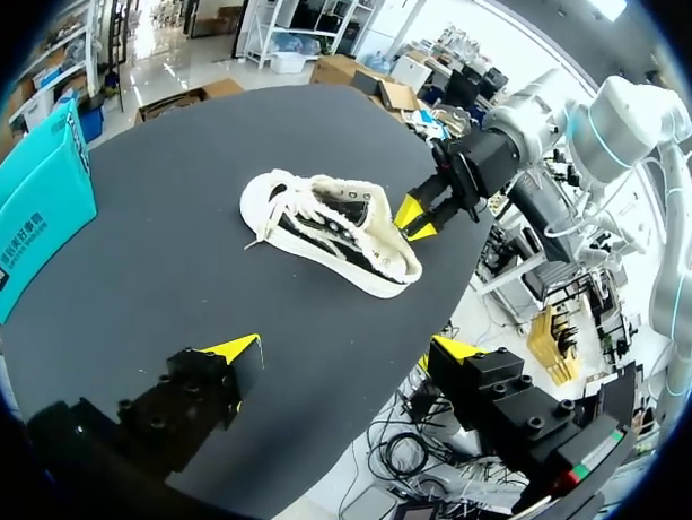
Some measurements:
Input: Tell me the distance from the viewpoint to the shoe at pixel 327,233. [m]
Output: 0.267
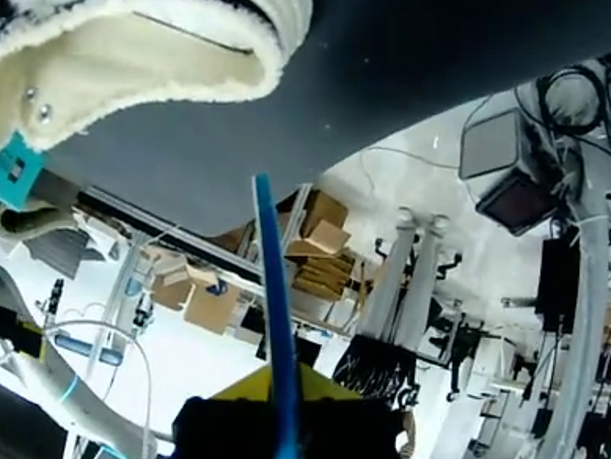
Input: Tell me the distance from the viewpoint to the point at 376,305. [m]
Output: 1.696
